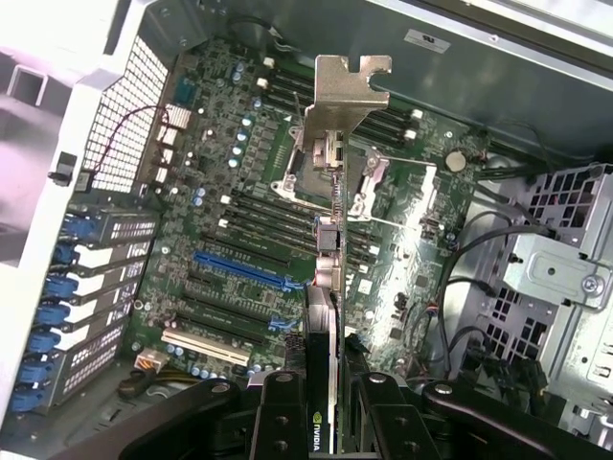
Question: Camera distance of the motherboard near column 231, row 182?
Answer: Maybe 36.5 cm.

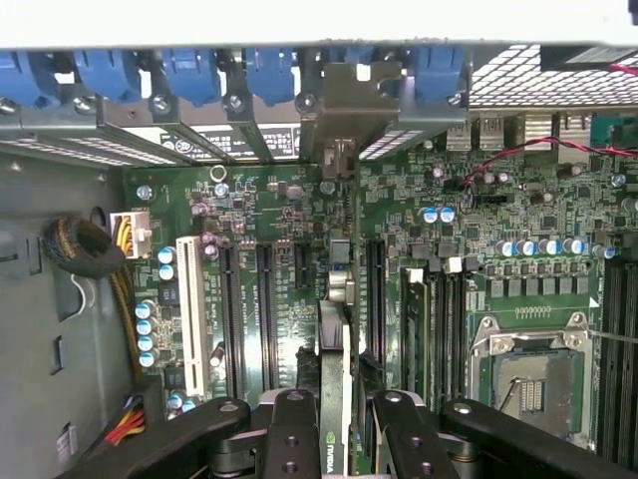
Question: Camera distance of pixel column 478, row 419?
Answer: Maybe 9.3 cm.

